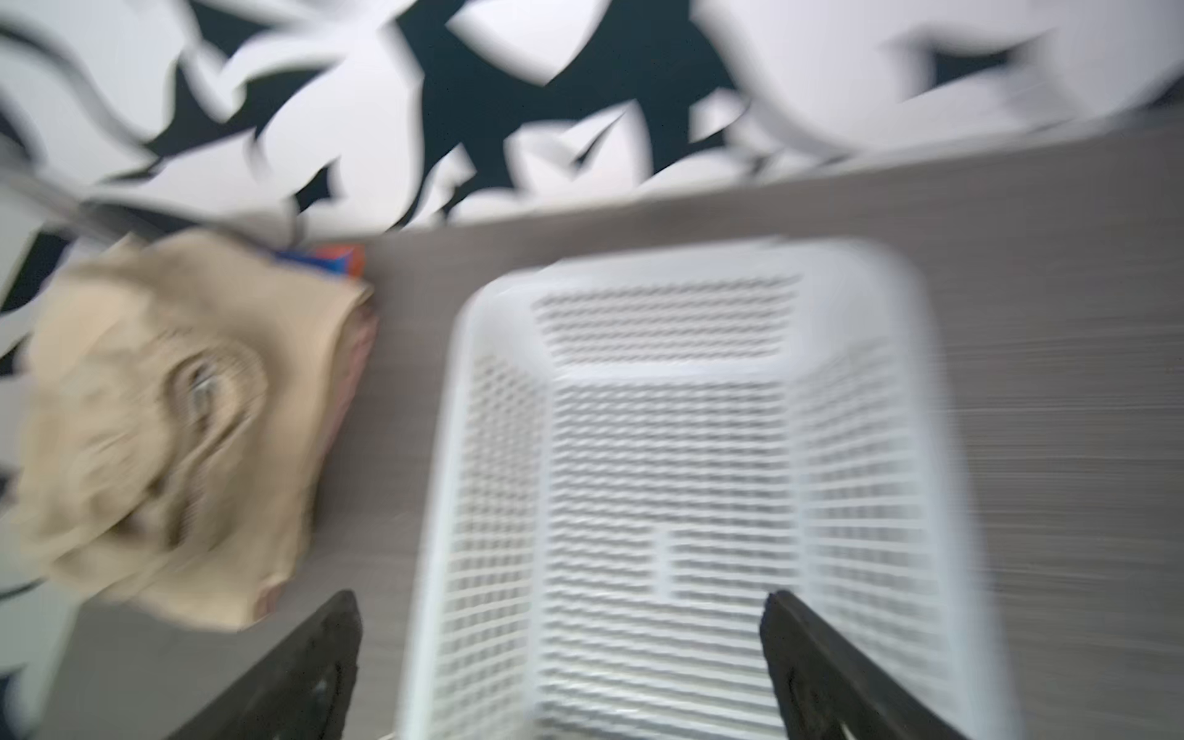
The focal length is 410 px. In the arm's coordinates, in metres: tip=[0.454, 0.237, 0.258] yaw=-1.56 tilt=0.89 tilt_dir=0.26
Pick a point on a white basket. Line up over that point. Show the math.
White basket: at (697, 448)
Spot straight below the gripper: (662, 567)
Offset right in the picture ≈ 0.034 m
Offset up in the picture ≈ 0.080 m
Picture right, in the arm's axes = (cos(yaw), sin(yaw)) = (cos(-1.56), sin(-1.56)) = (0.011, -1.000)
Picture up, in the arm's axes = (-sin(yaw), cos(yaw)) = (1.000, 0.011)
Move = offset right × picture right + offset up × picture up = 0.034 × (0.011, -1.000) + 0.080 × (1.000, 0.011) = (0.080, -0.033) m
Target = tip + move = (0.454, 0.237) + (0.080, -0.033) = (0.534, 0.204) m
Length of the move = √(0.080² + (-0.033)²) = 0.087 m
Lined up before the move (within 0.02 m)? 0.087 ≥ 0.02, so no
